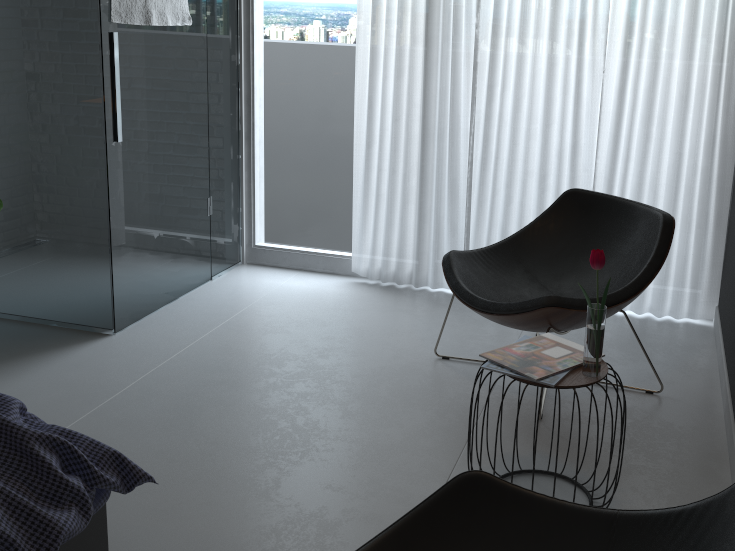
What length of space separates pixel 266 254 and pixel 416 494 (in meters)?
2.47

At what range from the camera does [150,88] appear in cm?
389

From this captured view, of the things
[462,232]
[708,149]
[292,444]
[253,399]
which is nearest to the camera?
[292,444]

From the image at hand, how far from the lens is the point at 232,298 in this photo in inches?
173

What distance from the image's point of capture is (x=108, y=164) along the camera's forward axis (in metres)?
3.68

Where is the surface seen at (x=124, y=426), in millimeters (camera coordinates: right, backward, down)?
(-818, -3074, 508)

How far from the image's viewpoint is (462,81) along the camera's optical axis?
425cm

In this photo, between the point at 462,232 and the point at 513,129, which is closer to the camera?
the point at 513,129

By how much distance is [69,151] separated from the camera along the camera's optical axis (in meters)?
3.71

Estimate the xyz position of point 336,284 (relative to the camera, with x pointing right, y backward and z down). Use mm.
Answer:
(-160, -4634, 45)

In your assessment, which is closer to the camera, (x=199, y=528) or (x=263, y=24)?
(x=199, y=528)

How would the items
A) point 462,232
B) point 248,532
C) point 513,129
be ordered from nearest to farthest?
point 248,532
point 513,129
point 462,232

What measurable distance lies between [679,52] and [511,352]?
2.08 m

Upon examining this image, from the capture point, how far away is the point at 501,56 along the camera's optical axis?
13.7 ft

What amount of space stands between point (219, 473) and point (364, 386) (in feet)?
2.60

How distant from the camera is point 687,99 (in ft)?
12.7

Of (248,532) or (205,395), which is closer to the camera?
(248,532)

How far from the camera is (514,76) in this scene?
4147 millimetres

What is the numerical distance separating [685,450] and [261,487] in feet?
4.62

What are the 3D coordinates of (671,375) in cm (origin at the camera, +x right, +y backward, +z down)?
(124, -356, 41)

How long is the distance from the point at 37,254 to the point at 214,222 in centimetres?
96

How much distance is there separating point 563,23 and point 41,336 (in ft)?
8.89

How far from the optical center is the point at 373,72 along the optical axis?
14.2 ft
